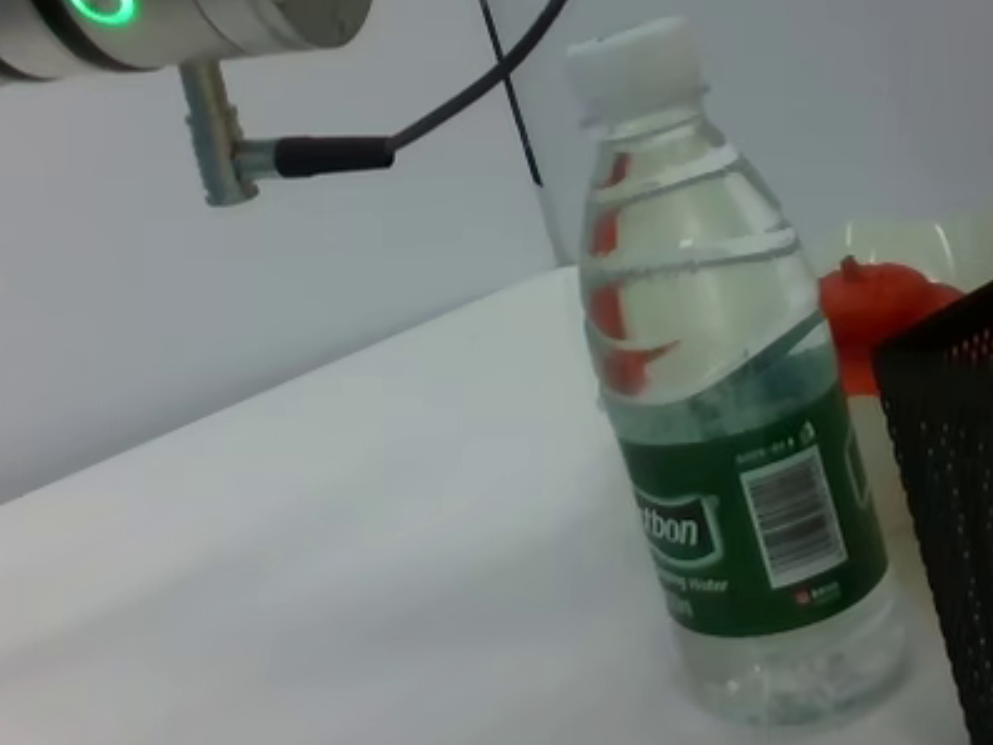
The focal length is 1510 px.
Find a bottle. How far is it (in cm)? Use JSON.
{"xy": [711, 348], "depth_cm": 35.8}
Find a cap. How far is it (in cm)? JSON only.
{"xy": [646, 71], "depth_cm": 35.3}
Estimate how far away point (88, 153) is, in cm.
82.4
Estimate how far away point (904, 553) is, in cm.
45.5
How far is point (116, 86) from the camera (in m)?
0.825
